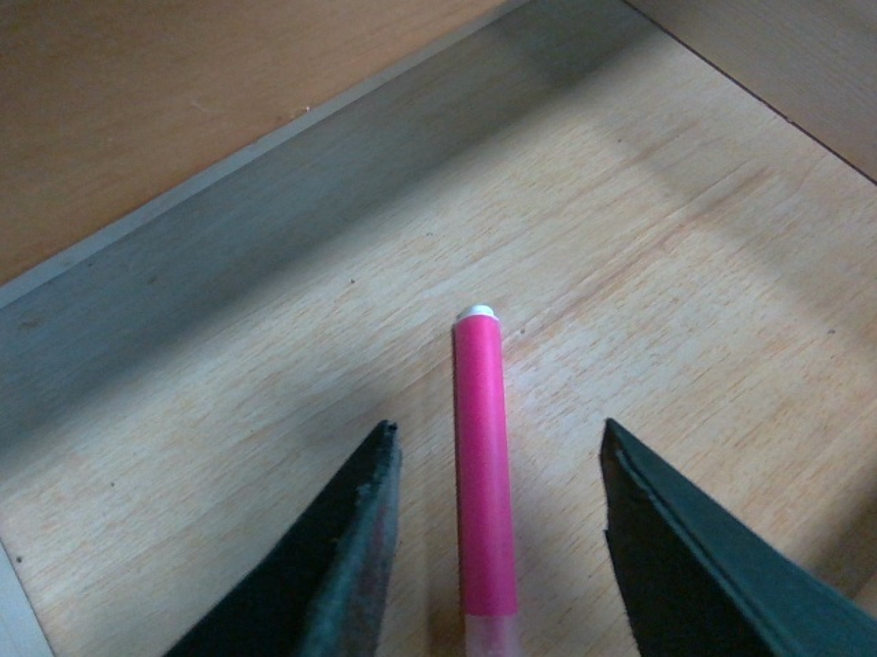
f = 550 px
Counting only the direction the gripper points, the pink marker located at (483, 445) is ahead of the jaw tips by 0.056 m.
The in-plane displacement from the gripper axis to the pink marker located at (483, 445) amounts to 0.004 m right and 0.052 m down.
